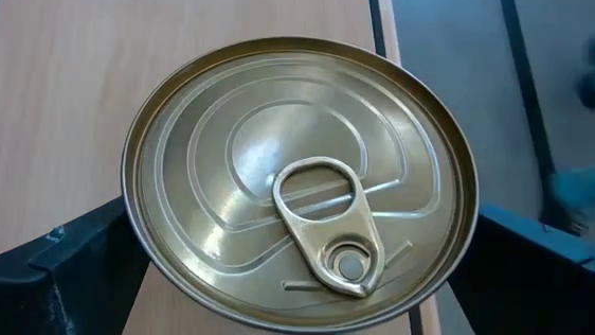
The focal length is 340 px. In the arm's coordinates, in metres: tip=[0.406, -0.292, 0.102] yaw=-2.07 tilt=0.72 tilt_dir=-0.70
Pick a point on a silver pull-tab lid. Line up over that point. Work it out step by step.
Silver pull-tab lid: at (338, 241)
Where the gripper would land: (298, 203)
Offset right in the image ≈ 0.000 m
Offset up in the image ≈ -0.013 m
Image right, in the arm's axes = (cos(yaw), sin(yaw)) = (cos(-2.07), sin(-2.07)) = (-0.479, -0.878)
Image up, in the arm's axes = (-sin(yaw), cos(yaw)) = (0.878, -0.479)
Move = offset right * image right + offset up * image up = 0.000 * (-0.479, -0.878) + (-0.013) * (0.878, -0.479) = (-0.011, 0.006) m
New position = tip + move = (0.406, -0.292) + (-0.011, 0.006) = (0.395, -0.286) m
Length of the move = sqrt((-0.011)^2 + 0.006^2) = 0.013 m
Lined up to begin with (within 0.02 m)? 0.013 < 0.02, so yes
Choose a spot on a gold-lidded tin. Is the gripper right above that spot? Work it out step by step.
Gold-lidded tin: at (274, 102)
Where the gripper would land: (298, 203)
Offset right in the image ≈ -0.012 m
Offset up in the image ≈ 0.023 m
Image right, in the arm's axes = (cos(yaw), sin(yaw)) = (cos(-2.07), sin(-2.07)) = (-0.479, -0.878)
Image up, in the arm's axes = (-sin(yaw), cos(yaw)) = (0.878, -0.479)
Move = offset right * image right + offset up * image up = -0.012 * (-0.479, -0.878) + 0.023 * (0.878, -0.479) = (0.026, 0.000) m
New position = tip + move = (0.406, -0.292) + (0.026, 0.000) = (0.432, -0.292) m
Length of the move = sqrt(0.026^2 + 0.000^2) = 0.026 m
Lined up (within 0.02 m)? 0.026 >= 0.02, so no
